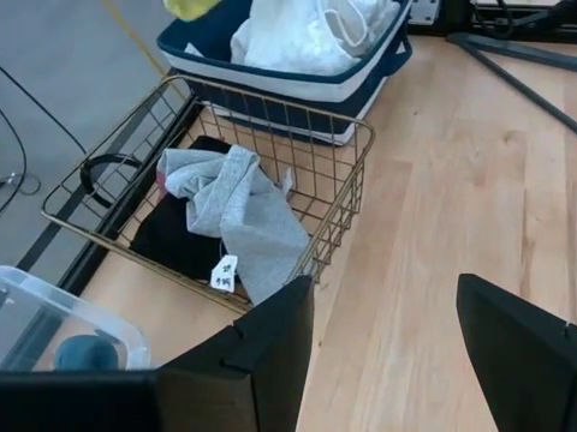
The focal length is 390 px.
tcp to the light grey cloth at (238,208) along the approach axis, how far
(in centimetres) The light grey cloth at (238,208) is 24.9 centimetres ahead.
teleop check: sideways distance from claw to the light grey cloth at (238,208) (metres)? Approximately 0.112 metres left.
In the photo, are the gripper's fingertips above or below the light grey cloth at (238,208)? In the photo, the gripper's fingertips are below the light grey cloth at (238,208).
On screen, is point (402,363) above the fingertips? No.
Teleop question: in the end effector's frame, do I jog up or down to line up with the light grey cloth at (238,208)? To aim directly at the light grey cloth at (238,208), the end effector must shift, in its own frame, down.
